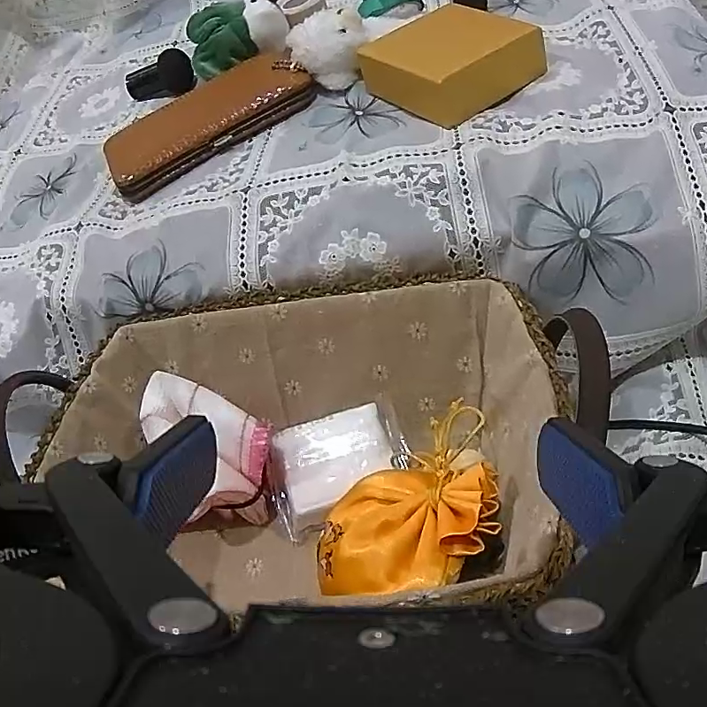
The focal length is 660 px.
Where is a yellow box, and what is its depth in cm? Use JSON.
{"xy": [449, 65], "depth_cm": 36.6}
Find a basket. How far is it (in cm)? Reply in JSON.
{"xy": [419, 344], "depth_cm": 34.6}
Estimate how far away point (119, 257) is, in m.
0.37
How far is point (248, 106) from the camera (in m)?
0.42
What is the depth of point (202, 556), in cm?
31.7
